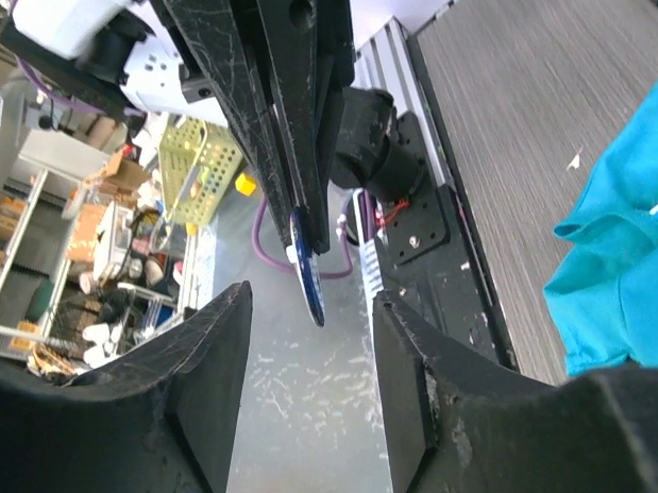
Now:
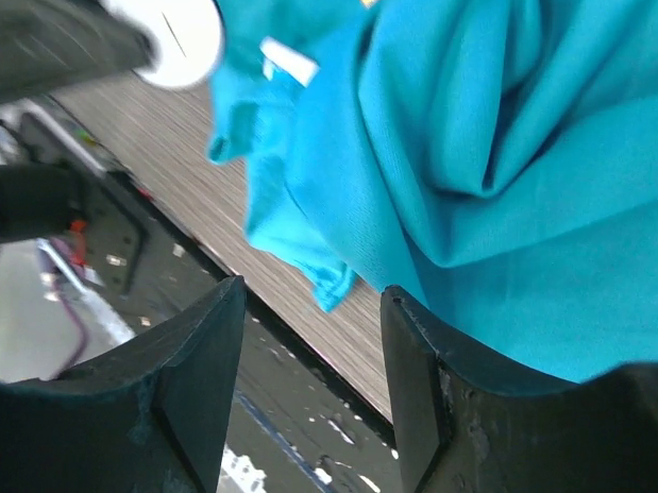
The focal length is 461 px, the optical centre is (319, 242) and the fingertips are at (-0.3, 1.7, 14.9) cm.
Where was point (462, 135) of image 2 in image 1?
out of view
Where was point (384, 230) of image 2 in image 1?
out of view
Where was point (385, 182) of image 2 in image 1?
out of view
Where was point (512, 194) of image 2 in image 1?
out of view
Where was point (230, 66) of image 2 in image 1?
[612, 185]
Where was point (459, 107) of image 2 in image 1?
out of view
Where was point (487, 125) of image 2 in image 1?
out of view
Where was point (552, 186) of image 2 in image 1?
out of view
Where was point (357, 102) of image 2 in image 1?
out of view
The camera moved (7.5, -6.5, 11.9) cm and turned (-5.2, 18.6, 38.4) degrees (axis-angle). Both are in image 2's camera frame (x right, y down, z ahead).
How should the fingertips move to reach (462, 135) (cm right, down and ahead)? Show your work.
In image 1: out of view, so can't triangulate
Estimated depth: about 16.5 cm
Right of the camera = (x - centre x) * depth / focal length = (462 - 319) * 16.5 / 461 = 5.1 cm
Down from the camera = (y - centre y) * depth / focal length = (135 - 242) * 16.5 / 461 = -3.8 cm
From the fingertips = (right, down, depth) - fingertips = (5.1, -3.8, 16.5) - (-0.3, 1.7, 14.9) = (5.4, -5.5, 1.6) cm
Between the fingers? no
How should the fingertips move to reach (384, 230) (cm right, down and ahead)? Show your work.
In image 1: out of view, so can't triangulate
Estimated depth: about 17.1 cm
Right of the camera = (x - centre x) * depth / focal length = (384 - 319) * 17.1 / 461 = 2.4 cm
Down from the camera = (y - centre y) * depth / focal length = (230 - 242) * 17.1 / 461 = -0.4 cm
From the fingertips = (right, down, depth) - fingertips = (2.4, -0.4, 17.1) - (-0.3, 1.7, 14.9) = (2.7, -2.1, 2.2) cm
Between the fingers? no
